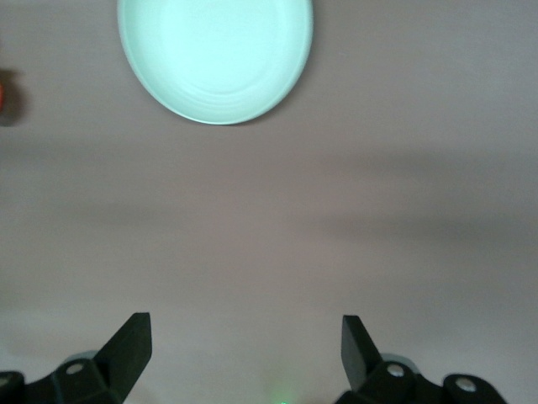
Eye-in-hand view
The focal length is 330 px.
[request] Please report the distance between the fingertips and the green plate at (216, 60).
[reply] 353 mm
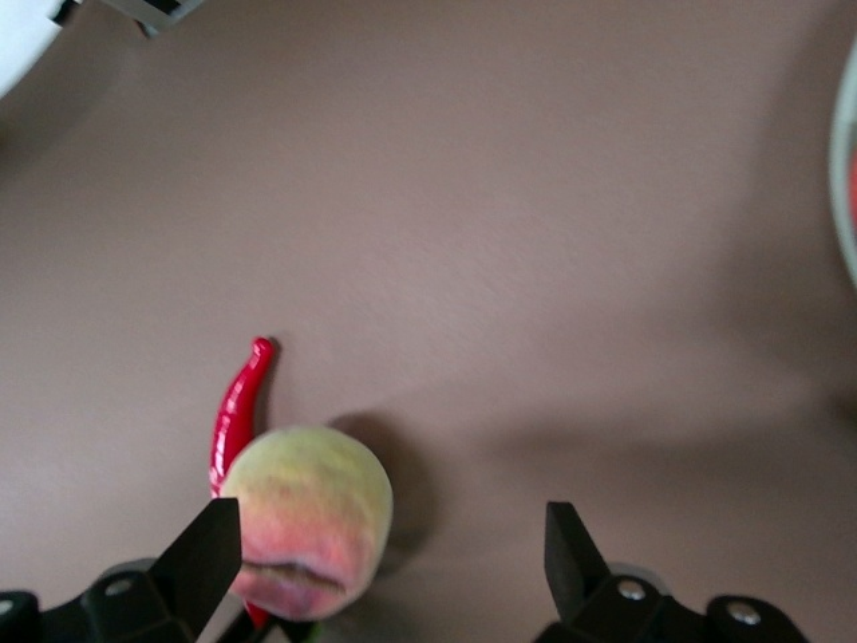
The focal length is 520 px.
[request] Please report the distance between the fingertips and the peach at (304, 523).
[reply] 61 mm
